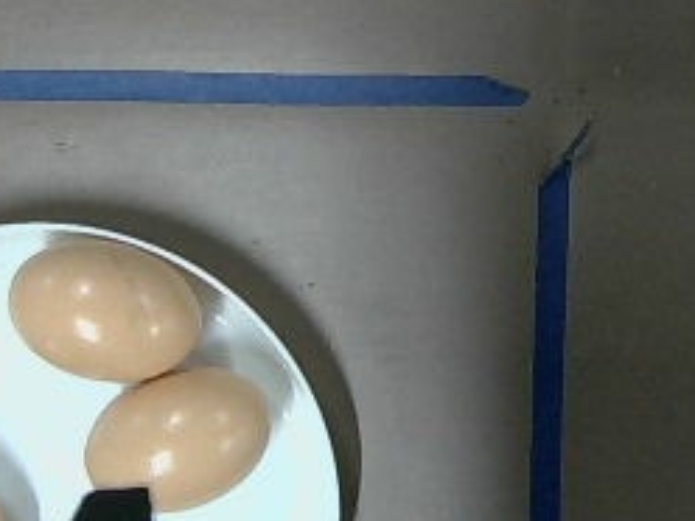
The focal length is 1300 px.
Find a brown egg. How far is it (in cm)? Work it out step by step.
Location: (107, 312)
Endpoints: (16, 281), (197, 341)
Span in pixels = sqrt((197 - 16)**2 + (341 - 281)**2) = 191 px
Real span ~ 5.8 cm
Depth = focal length * real span / span in pixels = 1300 * 5.8 / 191 = 39.5 cm
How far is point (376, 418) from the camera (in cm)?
42.3
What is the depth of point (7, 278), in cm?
41.6
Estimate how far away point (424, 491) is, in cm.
42.5
